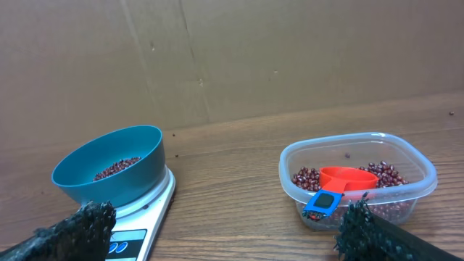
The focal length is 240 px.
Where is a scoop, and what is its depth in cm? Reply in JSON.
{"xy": [342, 178], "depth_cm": 27.5}
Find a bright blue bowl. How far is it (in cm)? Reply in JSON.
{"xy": [134, 141], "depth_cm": 44.8}
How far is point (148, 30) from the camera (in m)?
0.561
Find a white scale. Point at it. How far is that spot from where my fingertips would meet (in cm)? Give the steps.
Where the fingertips would meet: at (229, 215), depth ≈ 9.5 cm
White scale: at (141, 214), depth ≈ 34.3 cm
Forward = object depth - fingertip depth = 34.3 - 9.5 = 24.8 cm
Right of the fingertips ≈ -13.0 cm
Down from the fingertips ≈ 9.0 cm
Total distance = sqrt(forward^2 + right^2 + down^2) = sqrt(24.8^2 + (-13.0)^2 + 9.0^2) = 29.4 cm
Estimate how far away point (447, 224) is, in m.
0.260
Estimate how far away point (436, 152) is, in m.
0.366
